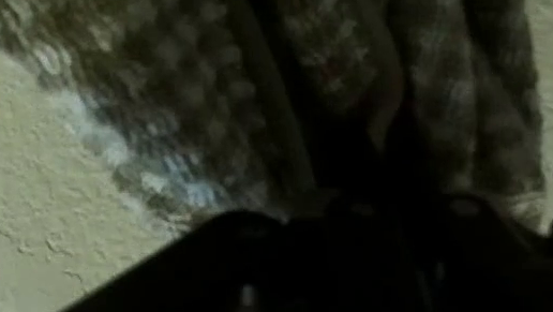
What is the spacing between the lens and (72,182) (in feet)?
0.93

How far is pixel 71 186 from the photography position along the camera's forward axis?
11.11 inches

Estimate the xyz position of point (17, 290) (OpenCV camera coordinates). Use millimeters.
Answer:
(-94, 48, 287)

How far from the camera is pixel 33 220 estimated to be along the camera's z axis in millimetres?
284

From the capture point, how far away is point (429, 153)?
0.497 feet

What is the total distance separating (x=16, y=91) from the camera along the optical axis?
280mm

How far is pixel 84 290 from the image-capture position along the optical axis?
0.935 ft

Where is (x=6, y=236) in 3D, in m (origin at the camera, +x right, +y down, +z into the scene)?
(-0.098, 0.029, 0.285)

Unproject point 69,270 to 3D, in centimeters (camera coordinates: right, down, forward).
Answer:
(-7.5, 4.1, 28.5)

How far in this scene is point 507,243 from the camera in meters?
0.12

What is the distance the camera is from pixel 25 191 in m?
0.28

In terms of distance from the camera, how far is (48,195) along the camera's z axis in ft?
0.93
